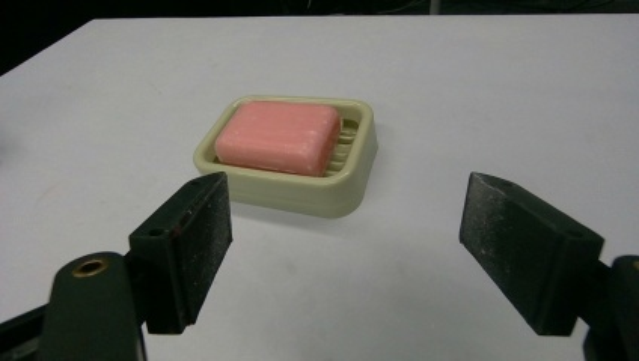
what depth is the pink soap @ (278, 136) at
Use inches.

That's 8.5 inches.

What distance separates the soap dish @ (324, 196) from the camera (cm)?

20.4 centimeters from the camera.

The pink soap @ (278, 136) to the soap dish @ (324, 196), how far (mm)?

About 51 millimeters, straight-line.

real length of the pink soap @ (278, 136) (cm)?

7.8 centimeters or so.

